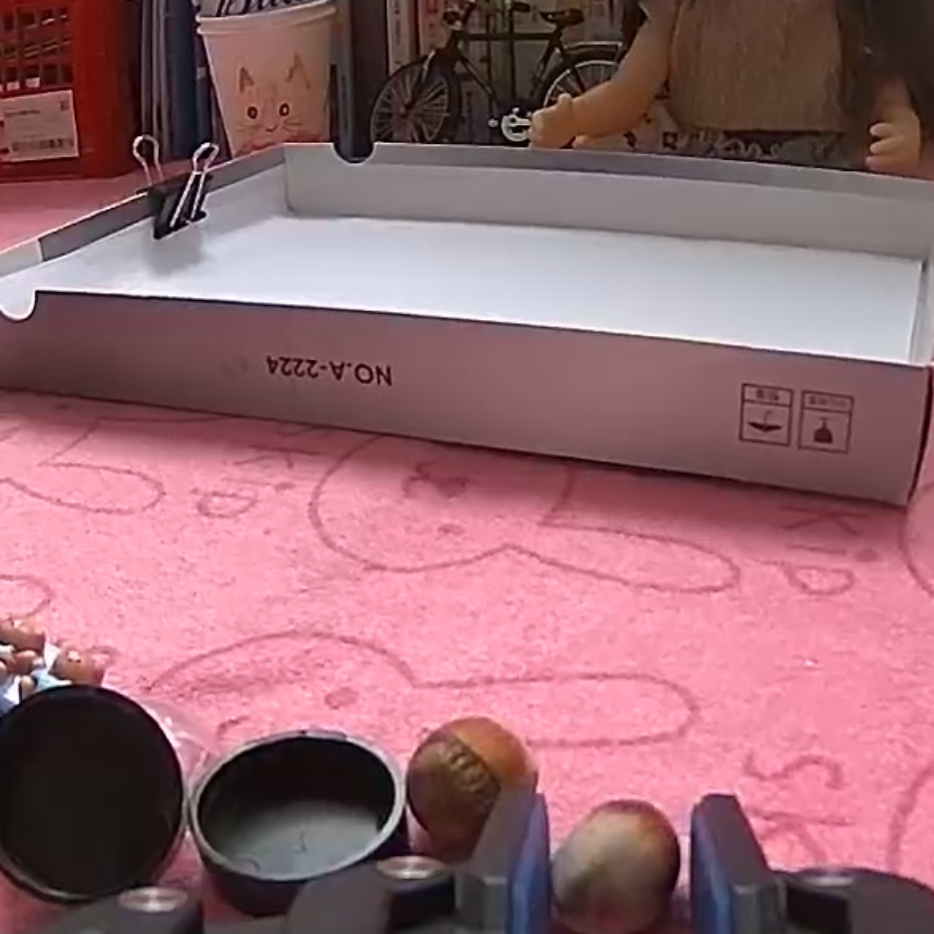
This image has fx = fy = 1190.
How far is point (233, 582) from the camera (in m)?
0.245
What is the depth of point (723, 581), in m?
0.251
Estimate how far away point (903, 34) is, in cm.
50.1
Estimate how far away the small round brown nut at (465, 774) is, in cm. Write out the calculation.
Actual span ≈ 2.0 cm
Edges: (420, 824), (508, 729)
Apparent span = sqrt((508 - 420)^2 + (824 - 729)^2) = 129 px
Depth = focal length * actual span / apparent span = 1190 * 2.0 / 129 = 18.4 cm
